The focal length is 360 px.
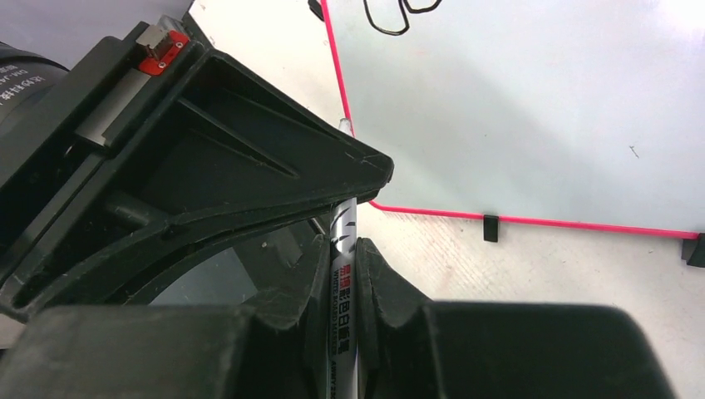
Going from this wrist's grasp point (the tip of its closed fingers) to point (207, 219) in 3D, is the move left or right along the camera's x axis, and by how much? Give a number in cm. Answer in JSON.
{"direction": "left", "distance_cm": 4.2}

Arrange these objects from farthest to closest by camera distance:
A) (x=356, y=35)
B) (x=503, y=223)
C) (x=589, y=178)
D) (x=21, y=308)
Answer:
(x=503, y=223) → (x=356, y=35) → (x=589, y=178) → (x=21, y=308)

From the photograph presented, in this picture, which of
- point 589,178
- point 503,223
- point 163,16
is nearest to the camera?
point 589,178

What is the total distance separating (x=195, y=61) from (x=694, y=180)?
0.32m

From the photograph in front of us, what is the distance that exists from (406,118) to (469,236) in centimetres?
14.2

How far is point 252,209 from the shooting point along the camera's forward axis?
121 millimetres

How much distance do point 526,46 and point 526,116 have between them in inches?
2.09

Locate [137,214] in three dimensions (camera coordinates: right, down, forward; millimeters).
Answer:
(-63, 4, 107)

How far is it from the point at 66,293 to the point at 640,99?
32.5 centimetres

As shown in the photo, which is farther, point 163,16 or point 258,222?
point 163,16

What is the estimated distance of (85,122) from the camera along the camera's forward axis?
10.7cm

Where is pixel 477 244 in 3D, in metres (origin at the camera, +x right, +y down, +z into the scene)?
(0.132, 0.047, 0.373)

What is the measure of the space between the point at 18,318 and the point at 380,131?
30.2cm

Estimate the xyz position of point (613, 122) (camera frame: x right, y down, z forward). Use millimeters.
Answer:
(190, -55, 257)

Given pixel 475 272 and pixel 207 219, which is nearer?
pixel 207 219

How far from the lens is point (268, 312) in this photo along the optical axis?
0.07m

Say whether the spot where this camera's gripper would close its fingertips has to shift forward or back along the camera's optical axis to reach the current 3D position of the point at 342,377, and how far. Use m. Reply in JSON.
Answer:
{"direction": "back", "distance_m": 0.040}

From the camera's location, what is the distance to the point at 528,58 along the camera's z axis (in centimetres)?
26.3

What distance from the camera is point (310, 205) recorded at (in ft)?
0.43

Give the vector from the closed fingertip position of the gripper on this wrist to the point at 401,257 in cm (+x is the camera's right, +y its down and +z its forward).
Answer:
(6.3, 4.9, 26.6)

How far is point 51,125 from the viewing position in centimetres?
10.0

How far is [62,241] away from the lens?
9.7cm

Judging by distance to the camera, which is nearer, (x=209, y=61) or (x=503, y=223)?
(x=209, y=61)

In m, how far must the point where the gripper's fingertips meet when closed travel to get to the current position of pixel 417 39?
0.21

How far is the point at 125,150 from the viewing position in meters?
0.11

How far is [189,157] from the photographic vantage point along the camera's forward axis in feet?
0.41

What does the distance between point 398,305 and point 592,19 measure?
0.26 meters
